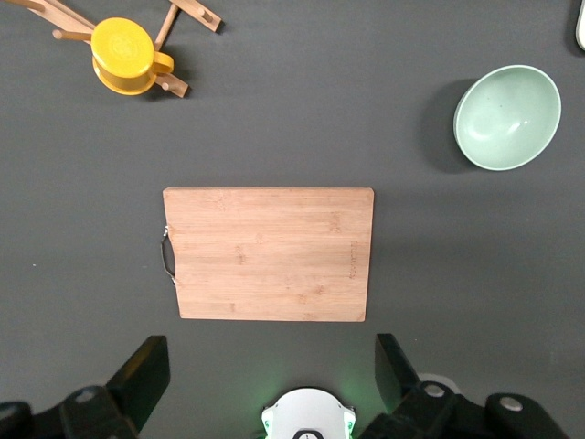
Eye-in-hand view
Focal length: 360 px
The side of the gripper that the cutting board at (270,253) is on is the left.
The approach-axis offset between the TCP and the cutting board at (270,253) is 42.0 centimeters.
